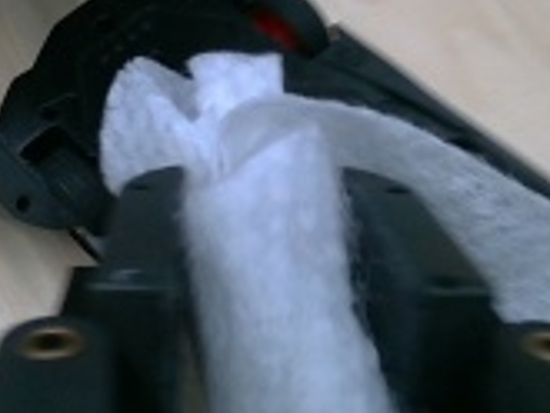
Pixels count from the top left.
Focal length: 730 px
Operator: For this image, is the camera closer to the white wipe near [285, 324] or not, when compared with point [421, 151]? True or false?
Robot: true
Operator: What is the depth value of point [488, 121]?
Robot: Estimated at 19.0 centimeters.
Operator: Taking 30 centimeters as the threshold, is point [438, 88] beyond it from the camera? True or false?
Robot: false
Operator: Which would the camera see as farther away: point [241, 394] or point [511, 114]?
Robot: That's point [511, 114].
